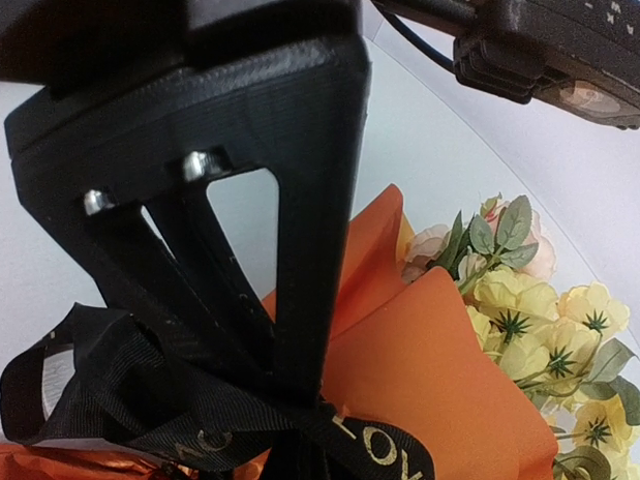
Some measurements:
Is the distance from the camera to the surface at <432, 91> greater than the distance to the surface at <146, 173>?
Answer: yep
Along the optical axis, what's the offset from the surface at <284, 118> to the surface at <548, 165> (mm)? Digits only.
Answer: 417
What distance separates the surface at <272, 94> from the camera (mm)? Digits only.
Answer: 45
Find the depth of the surface at <475, 197>. [mm] Digits only.
Answer: 377
What is the true 3D distance from the surface at <284, 118> to the surface at <272, 94> (mm)? Digits only.
Answer: 4
What's the range from the camera to the surface at <535, 67> (mm)? Digits only.
Answer: 55
Next, the distance between the surface at <548, 165> and the surface at <432, 91>. [mm] Digits only.
Answer: 252
